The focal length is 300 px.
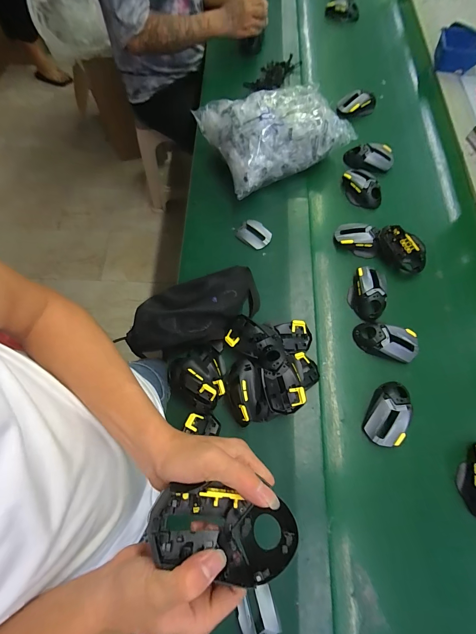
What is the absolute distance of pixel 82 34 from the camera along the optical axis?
1.119 metres

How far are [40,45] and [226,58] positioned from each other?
1.610 metres

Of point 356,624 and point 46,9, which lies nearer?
point 356,624

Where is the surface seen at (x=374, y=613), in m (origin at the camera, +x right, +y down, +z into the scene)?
(0.205, 0.445, 0.451)

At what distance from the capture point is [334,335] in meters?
0.611

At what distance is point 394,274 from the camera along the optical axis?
0.662 metres

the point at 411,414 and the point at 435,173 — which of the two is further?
the point at 435,173

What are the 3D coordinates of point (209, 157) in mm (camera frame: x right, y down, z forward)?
(-72, -397, 746)

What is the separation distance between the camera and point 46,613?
24.9 centimetres

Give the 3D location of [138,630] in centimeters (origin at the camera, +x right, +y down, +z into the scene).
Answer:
(-7.5, 23.9, 22.8)

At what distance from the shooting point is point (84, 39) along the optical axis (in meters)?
1.131

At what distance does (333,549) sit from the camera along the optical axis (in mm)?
485

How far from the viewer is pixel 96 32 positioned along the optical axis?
1.096m

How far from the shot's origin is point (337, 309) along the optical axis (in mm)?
630

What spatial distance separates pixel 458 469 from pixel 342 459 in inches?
7.47

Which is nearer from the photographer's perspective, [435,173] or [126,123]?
[435,173]

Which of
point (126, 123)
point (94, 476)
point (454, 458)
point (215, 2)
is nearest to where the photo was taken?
point (94, 476)

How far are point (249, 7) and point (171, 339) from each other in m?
0.901

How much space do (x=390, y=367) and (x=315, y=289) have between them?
0.215 m

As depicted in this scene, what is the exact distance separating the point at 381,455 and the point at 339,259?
0.398 metres

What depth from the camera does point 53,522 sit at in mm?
252

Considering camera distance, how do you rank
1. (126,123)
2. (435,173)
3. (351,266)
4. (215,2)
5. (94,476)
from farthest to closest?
(126,123)
(215,2)
(435,173)
(351,266)
(94,476)

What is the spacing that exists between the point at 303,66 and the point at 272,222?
547mm
